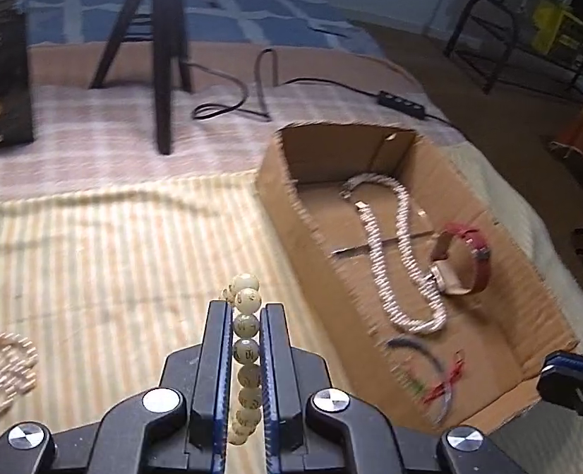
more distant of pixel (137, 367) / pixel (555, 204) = Pixel (555, 204).
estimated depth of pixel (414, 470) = 6.9 centimeters.
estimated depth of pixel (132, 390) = 23.1 centimeters.
